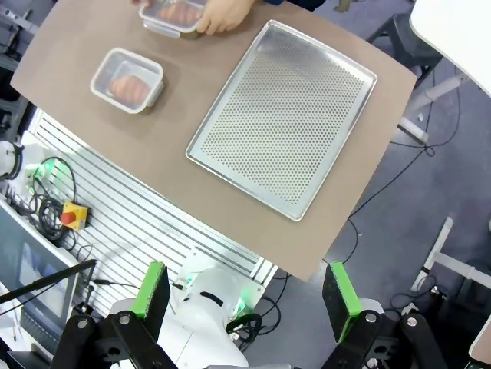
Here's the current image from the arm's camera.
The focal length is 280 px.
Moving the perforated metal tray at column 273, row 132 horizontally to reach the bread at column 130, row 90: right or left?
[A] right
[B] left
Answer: [B]
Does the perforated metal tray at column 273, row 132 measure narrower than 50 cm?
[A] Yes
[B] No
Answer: [A]
